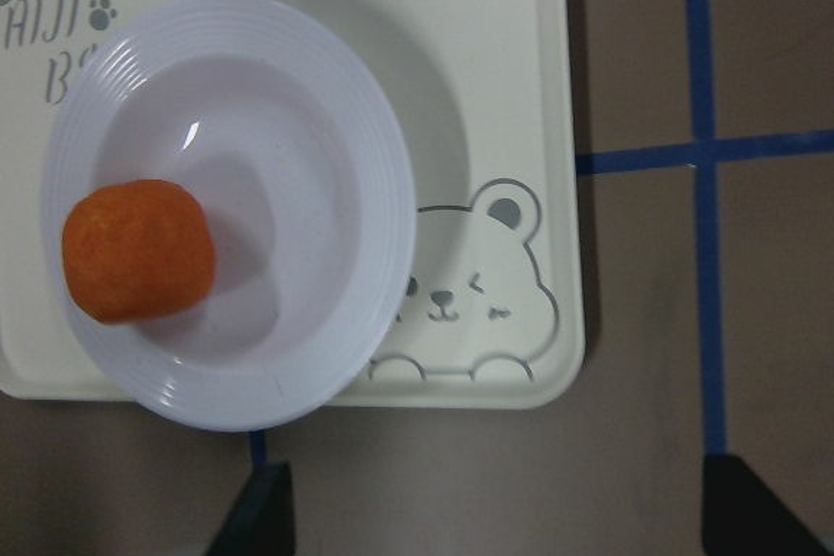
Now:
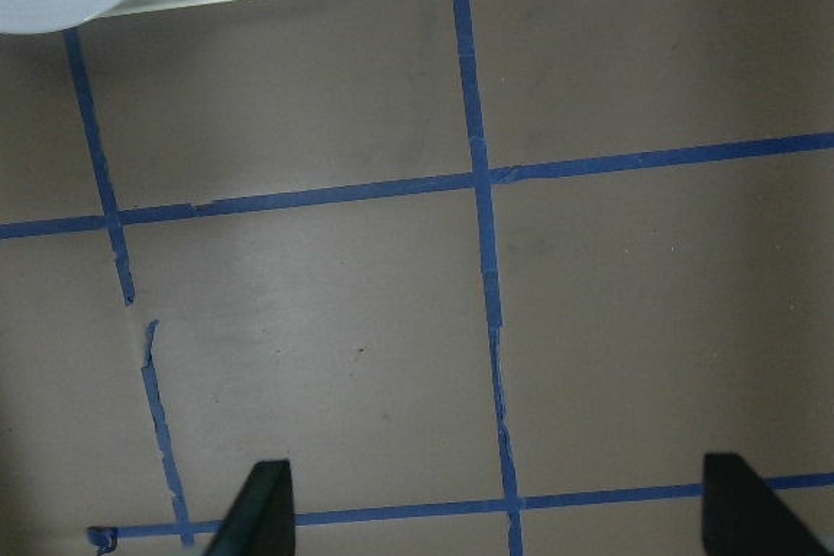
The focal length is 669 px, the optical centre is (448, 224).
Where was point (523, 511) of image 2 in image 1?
out of view
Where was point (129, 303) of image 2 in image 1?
out of view
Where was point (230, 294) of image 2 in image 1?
out of view
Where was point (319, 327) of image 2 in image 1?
out of view
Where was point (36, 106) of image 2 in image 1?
[213, 478]
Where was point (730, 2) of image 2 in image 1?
out of view
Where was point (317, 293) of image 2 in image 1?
out of view
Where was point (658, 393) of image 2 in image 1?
out of view
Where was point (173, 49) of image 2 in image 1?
[360, 441]
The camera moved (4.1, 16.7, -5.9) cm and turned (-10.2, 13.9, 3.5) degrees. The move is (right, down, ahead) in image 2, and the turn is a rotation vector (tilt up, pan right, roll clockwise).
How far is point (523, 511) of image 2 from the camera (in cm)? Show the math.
Same point in image 1: out of view, so can't triangulate
Estimated depth ≈ 48.8 cm
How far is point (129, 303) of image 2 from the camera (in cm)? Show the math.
Same point in image 1: out of view, so can't triangulate
Estimated depth ≈ 45.3 cm
